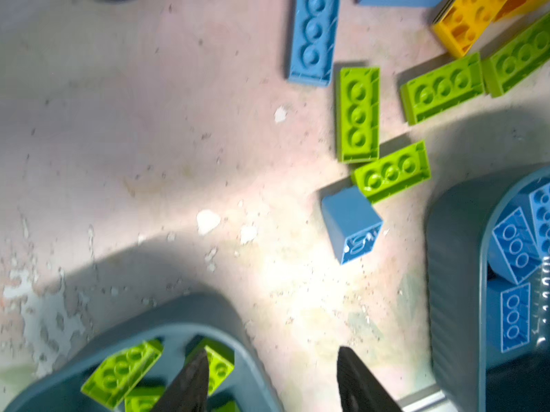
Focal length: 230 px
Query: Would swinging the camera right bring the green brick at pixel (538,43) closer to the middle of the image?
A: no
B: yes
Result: B
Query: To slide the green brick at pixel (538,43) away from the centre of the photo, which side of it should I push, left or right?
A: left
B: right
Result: A
